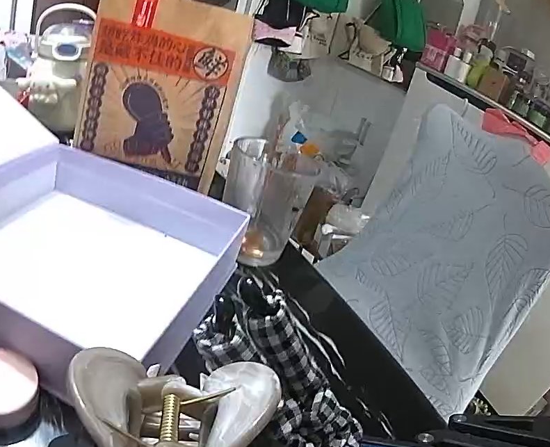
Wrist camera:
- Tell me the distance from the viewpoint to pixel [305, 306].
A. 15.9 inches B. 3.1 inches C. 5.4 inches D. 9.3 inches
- A.
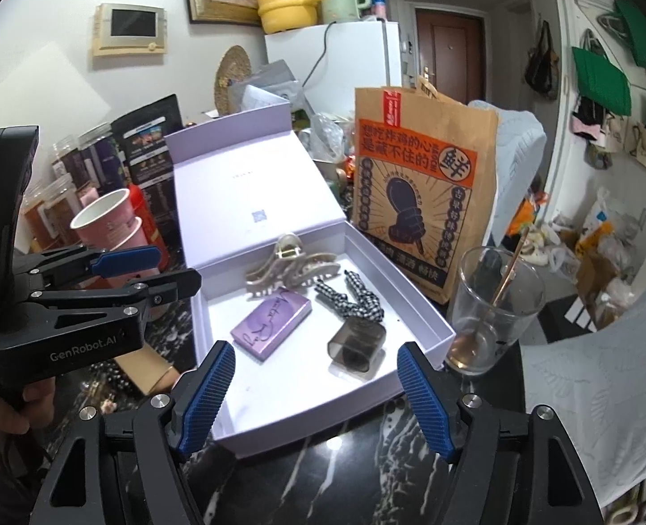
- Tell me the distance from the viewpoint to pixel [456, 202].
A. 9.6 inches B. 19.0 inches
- A.
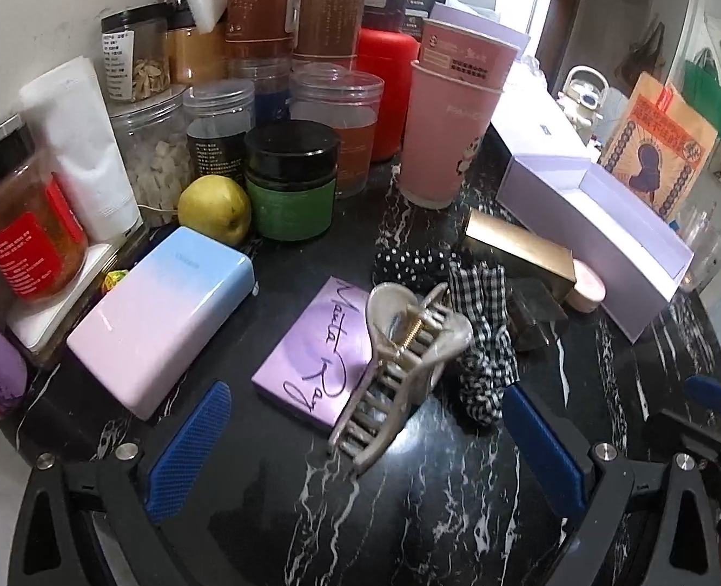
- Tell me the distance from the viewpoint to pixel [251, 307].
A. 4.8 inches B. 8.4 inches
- B.
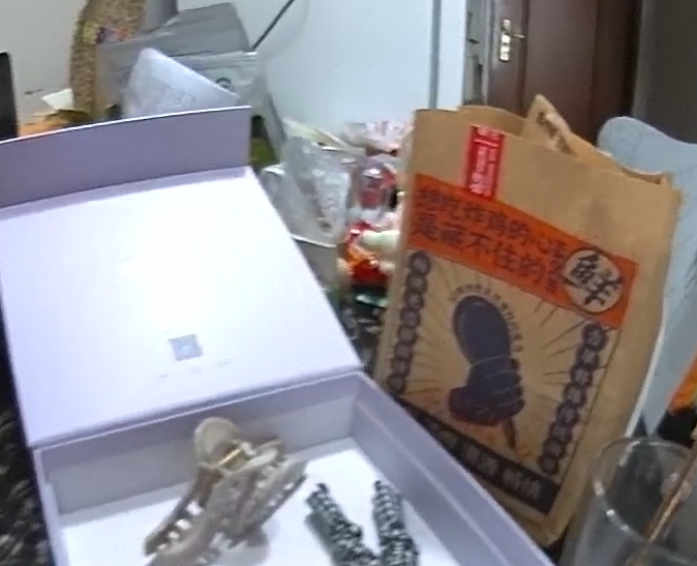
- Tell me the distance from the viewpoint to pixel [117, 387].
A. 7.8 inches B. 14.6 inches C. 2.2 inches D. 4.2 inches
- B.
